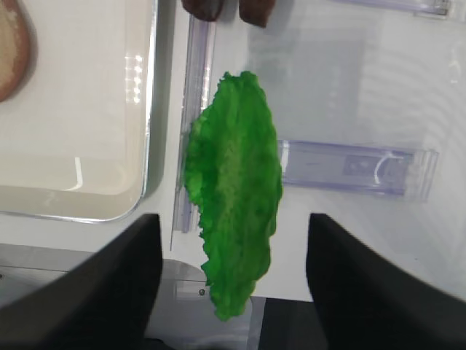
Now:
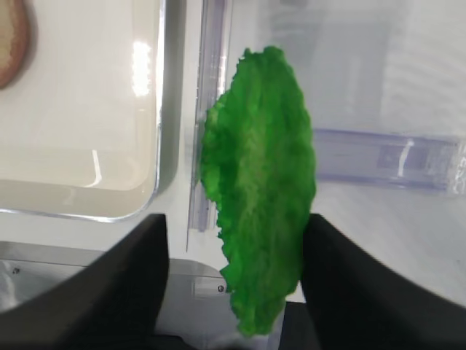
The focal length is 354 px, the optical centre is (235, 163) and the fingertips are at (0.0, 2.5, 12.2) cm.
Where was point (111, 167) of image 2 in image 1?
[97, 172]
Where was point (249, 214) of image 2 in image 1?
[227, 213]
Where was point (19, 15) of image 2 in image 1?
[22, 36]
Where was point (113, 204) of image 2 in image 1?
[100, 207]
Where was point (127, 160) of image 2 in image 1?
[115, 166]
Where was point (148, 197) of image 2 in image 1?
[135, 201]
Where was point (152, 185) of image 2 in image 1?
[139, 190]
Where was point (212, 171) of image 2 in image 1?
[195, 177]
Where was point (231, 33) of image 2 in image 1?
[213, 57]
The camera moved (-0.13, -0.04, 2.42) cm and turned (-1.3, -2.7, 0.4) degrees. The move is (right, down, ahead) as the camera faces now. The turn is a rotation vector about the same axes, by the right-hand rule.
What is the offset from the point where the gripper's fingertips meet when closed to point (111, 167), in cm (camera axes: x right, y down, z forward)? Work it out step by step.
Same point in image 1: (97, 172)
Lens distortion: small
With the camera's turn undone = (97, 172) rotated by (1.3, 2.7, -0.4) degrees = (116, 165)
Disparity in x = 116 - 111 = 5 px, too small to triangulate
Depth by eye ≈ 23.2 cm
Right of the camera = (x - centre x) · depth / focal length = (111 - 235) · 23.2 / 354 = -8.1 cm
Down from the camera = (y - centre y) · depth / focal length = (167 - 163) · 23.2 / 354 = 0.3 cm
From the fingertips = (right, down, depth) - fingertips = (-8.1, 0.3, 23.2) - (0.0, 2.5, 12.2) = (-8.1, -2.2, 11.0) cm
Is that point where the fingertips would close? no
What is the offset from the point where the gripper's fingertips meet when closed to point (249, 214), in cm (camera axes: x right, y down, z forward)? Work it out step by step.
Same point in image 1: (227, 213)
Lens distortion: small
With the camera's turn undone = (227, 213) rotated by (1.3, 2.7, -0.4) degrees = (244, 205)
Disparity in y = 205 - 214 = -9 px, too small to triangulate
Depth by eye ≈ 13.9 cm
Right of the camera = (x - centre x) · depth / focal length = (249 - 235) · 13.9 / 354 = 0.5 cm
Down from the camera = (y - centre y) · depth / focal length = (214 - 163) · 13.9 / 354 = 2.0 cm
From the fingertips = (right, down, depth) - fingertips = (0.5, 2.0, 13.9) - (0.0, 2.5, 12.2) = (0.5, -0.5, 1.7) cm
Is that point where the fingertips would close? no
